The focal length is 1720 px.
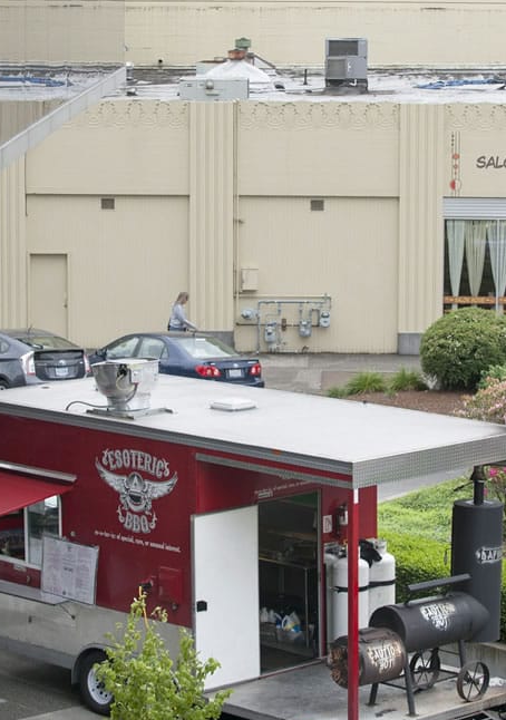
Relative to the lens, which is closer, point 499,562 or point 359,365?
point 499,562

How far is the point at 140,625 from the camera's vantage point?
1489 cm

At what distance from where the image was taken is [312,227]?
119ft

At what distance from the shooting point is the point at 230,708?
1429 centimetres

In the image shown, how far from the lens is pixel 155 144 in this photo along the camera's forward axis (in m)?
36.1

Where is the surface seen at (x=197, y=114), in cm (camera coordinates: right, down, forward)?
(-115, -513, 3585)

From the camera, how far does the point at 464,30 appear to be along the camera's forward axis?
169 ft

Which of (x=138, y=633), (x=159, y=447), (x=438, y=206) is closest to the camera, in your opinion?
(x=138, y=633)

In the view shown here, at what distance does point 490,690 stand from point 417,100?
25405 mm

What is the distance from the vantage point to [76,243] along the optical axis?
36.4 meters

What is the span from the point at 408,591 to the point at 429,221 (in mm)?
21087

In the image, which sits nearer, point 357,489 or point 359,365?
point 357,489

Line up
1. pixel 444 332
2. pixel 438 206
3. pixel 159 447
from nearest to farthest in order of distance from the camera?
pixel 159 447 < pixel 444 332 < pixel 438 206

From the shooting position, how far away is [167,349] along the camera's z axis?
2816cm

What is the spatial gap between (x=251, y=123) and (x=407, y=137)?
326 centimetres

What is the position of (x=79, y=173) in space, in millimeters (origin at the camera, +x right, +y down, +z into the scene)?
(-3653, -3935, 36288)

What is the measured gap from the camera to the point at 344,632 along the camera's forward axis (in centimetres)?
1528

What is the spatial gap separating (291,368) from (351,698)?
21416 mm

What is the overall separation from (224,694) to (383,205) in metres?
24.4

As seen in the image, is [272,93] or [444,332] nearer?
[444,332]

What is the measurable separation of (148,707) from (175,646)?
2807mm

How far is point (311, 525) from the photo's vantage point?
1564 centimetres

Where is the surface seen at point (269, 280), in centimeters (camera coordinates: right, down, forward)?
(34, -168, 3625)
